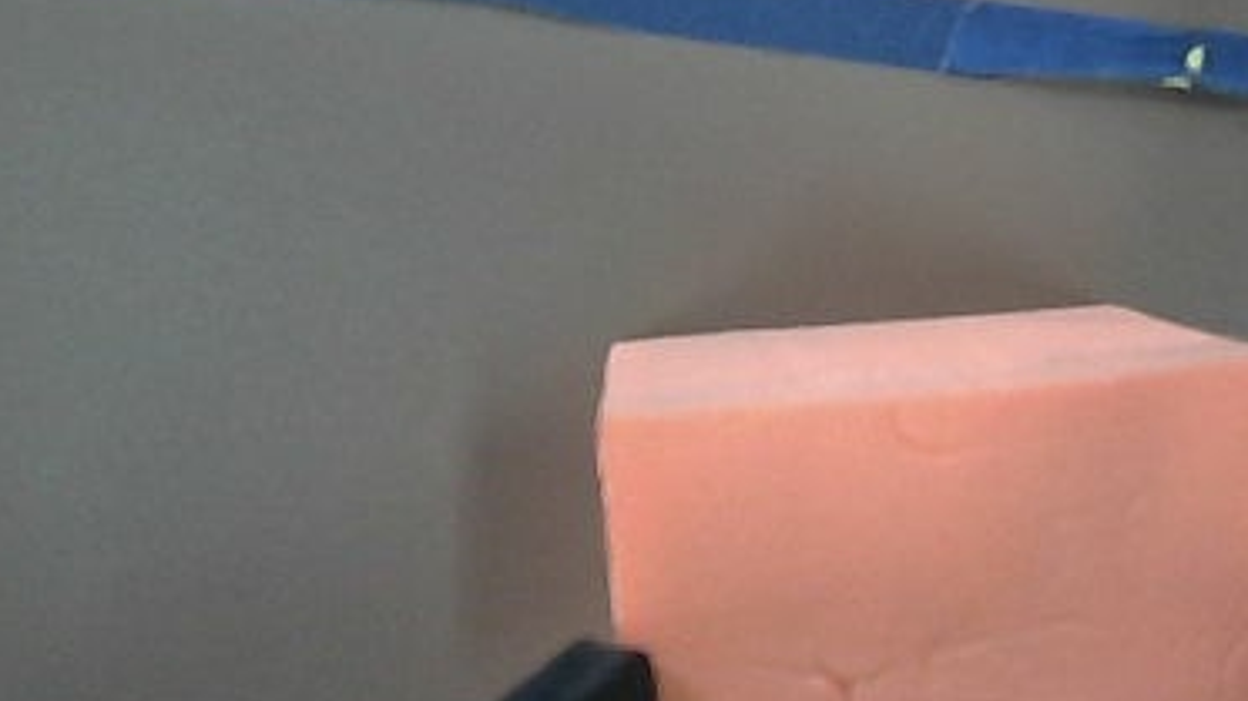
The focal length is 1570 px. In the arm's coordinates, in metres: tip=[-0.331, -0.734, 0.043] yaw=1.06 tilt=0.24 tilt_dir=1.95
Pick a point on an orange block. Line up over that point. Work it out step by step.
Orange block: at (961, 685)
Where the gripper would land: (965, 657)
Offset right in the picture: about -0.004 m
Offset up in the picture: about 0.001 m
Picture right, in the arm's axes = (cos(yaw), sin(yaw)) = (cos(1.06), sin(1.06)) = (0.489, 0.872)
Picture up, in the arm's axes = (-sin(yaw), cos(yaw)) = (-0.872, 0.489)
Move = offset right * picture right + offset up * picture up = -0.004 * (0.489, 0.872) + 0.001 * (-0.872, 0.489) = (-0.003, -0.003) m
Target = tip + move = (-0.331, -0.734) + (-0.003, -0.003) = (-0.334, -0.737) m
Length of the move = sqrt((-0.003)^2 + (-0.003)^2) = 0.004 m
Already lined up (within 0.02 m)? 0.004 < 0.02, so yes
